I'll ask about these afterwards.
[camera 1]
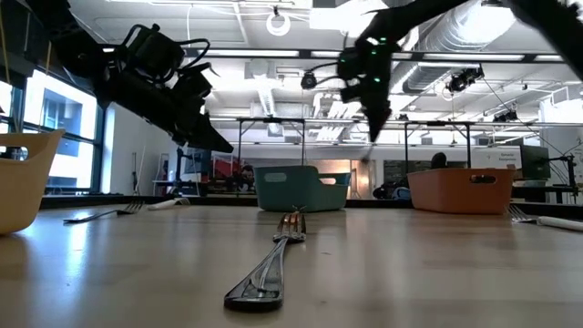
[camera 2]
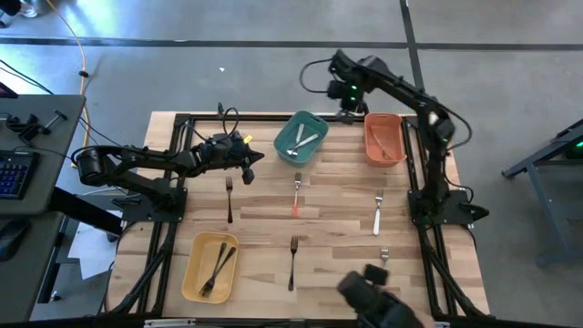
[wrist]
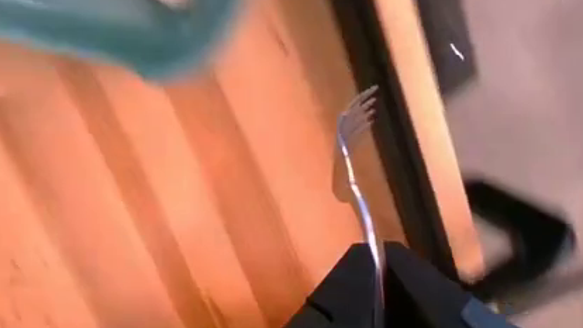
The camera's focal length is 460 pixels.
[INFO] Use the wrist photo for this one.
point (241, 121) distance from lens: 25.6 centimetres.
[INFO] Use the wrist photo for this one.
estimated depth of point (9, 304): 26.1 centimetres.
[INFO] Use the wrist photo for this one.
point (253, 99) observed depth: 25.4 centimetres.
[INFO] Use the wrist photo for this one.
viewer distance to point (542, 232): 26.4 centimetres.
